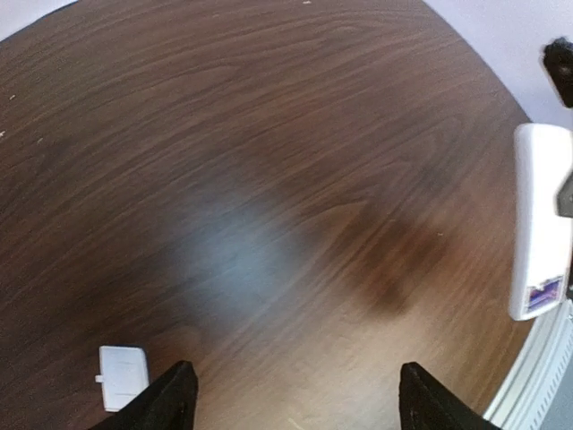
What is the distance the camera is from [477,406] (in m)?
0.24

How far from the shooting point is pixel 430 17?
45.2cm

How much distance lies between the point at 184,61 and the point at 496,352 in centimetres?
46.1

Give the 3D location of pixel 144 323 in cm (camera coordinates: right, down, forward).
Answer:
(-10.8, 7.2, 19.1)

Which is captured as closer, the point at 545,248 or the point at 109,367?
the point at 545,248

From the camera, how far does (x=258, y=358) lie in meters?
0.21

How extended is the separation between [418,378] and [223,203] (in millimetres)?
192

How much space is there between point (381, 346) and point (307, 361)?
0.219ft

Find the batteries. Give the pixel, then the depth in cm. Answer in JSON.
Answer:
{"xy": [543, 295], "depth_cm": 15.9}

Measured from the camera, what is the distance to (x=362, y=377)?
0.22m

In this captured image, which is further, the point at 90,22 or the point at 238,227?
the point at 90,22

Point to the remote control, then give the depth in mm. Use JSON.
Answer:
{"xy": [540, 224], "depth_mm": 146}

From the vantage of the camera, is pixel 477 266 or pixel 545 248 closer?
pixel 545 248

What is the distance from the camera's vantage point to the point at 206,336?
201mm

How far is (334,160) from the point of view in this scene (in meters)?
0.28

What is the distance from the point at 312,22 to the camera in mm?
337

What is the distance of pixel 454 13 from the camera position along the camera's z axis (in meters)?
0.47

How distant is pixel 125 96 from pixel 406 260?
1.002 feet

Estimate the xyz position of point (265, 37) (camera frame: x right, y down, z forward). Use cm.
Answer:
(-3.4, -21.8, 30.5)
